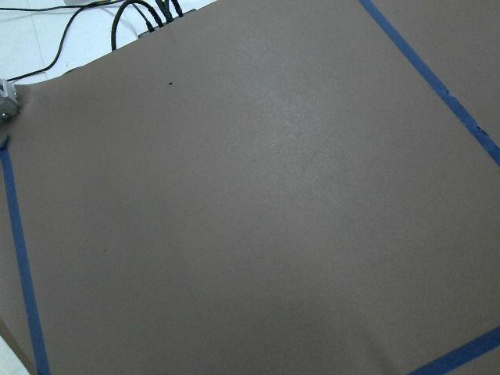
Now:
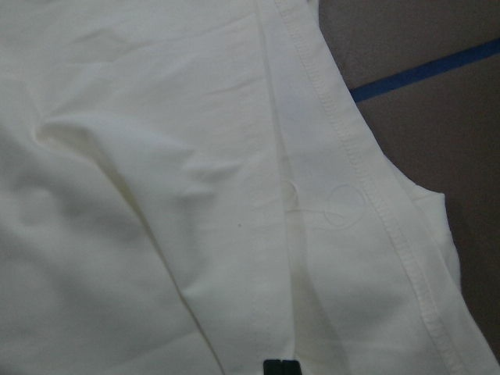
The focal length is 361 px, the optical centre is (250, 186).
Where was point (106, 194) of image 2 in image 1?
out of view
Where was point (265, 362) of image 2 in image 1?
out of view
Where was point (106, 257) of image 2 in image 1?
out of view
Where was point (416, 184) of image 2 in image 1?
out of view
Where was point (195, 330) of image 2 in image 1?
out of view
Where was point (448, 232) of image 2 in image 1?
out of view
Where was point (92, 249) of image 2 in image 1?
out of view
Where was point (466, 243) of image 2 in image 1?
out of view
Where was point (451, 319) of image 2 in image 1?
out of view
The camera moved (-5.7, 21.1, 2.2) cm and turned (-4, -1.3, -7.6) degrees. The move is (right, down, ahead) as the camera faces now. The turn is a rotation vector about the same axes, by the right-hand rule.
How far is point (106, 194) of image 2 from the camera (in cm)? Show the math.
In image 1: out of view, so can't triangulate
Depth ≈ 21.9 cm
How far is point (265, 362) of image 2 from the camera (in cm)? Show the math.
In image 1: out of view, so can't triangulate
Depth ≈ 16.1 cm
